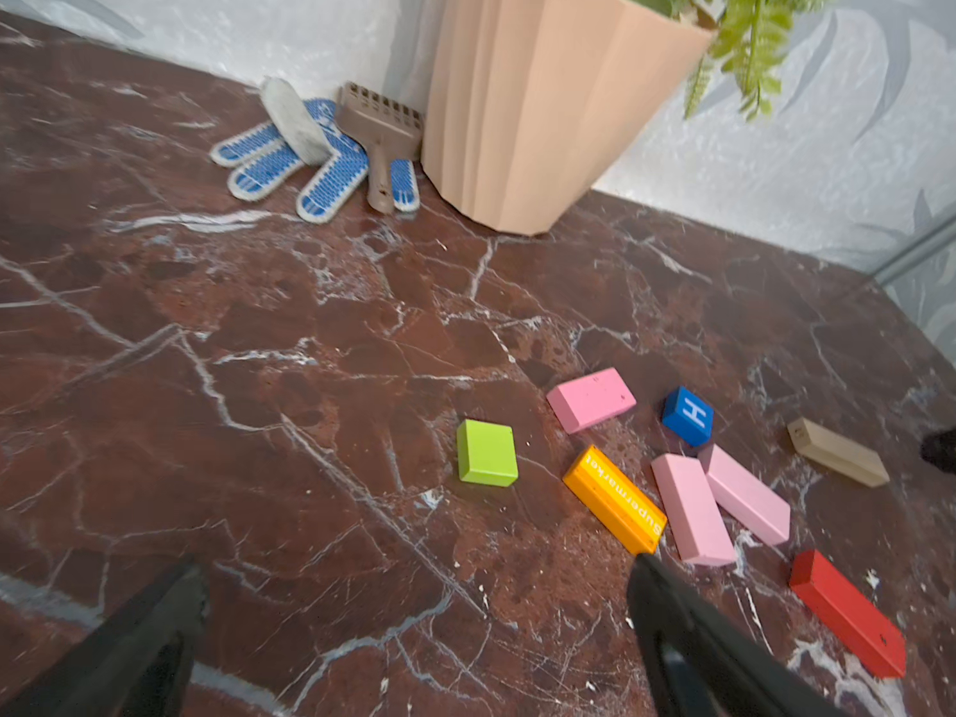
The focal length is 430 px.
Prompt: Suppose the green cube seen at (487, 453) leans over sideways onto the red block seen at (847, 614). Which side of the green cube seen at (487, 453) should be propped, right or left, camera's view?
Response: Right.

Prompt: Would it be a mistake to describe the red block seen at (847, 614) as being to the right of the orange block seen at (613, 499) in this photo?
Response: No.

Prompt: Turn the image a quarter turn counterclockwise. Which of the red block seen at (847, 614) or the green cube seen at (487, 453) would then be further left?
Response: The green cube.

